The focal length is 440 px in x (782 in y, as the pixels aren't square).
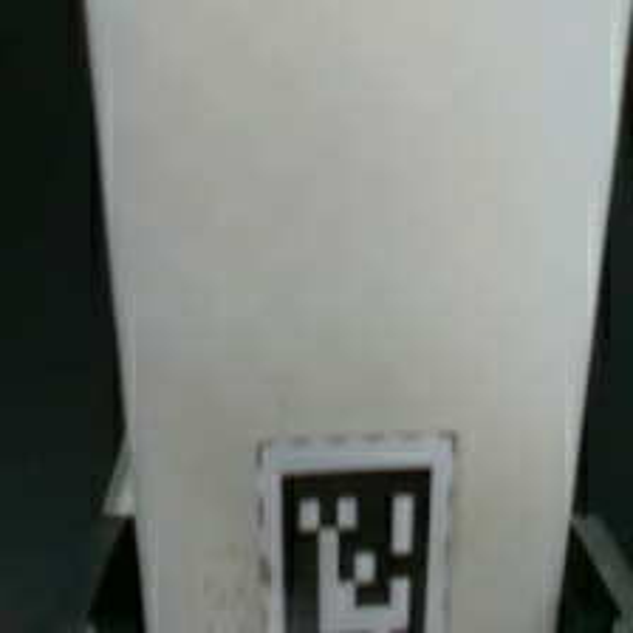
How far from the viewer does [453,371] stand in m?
0.059

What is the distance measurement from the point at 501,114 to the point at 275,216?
0.091 ft

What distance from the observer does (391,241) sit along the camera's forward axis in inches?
2.19

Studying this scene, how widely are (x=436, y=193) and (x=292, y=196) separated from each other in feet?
0.058

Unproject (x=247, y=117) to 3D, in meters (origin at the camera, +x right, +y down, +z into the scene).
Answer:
(-0.009, -0.013, 0.053)

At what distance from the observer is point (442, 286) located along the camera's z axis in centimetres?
5.7

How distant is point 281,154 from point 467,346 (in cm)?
2.8

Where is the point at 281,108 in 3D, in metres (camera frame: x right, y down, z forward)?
(-0.005, -0.013, 0.052)

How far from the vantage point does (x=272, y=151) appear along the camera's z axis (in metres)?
0.053

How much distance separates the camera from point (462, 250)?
56 millimetres

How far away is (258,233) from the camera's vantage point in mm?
55

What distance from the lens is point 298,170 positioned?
5.4 centimetres

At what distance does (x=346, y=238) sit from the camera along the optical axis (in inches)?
2.19

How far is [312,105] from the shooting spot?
0.172 feet

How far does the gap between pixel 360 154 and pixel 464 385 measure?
0.023 metres

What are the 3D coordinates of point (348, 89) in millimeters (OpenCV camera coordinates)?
(3, -15, 52)

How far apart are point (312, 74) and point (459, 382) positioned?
3.0 centimetres
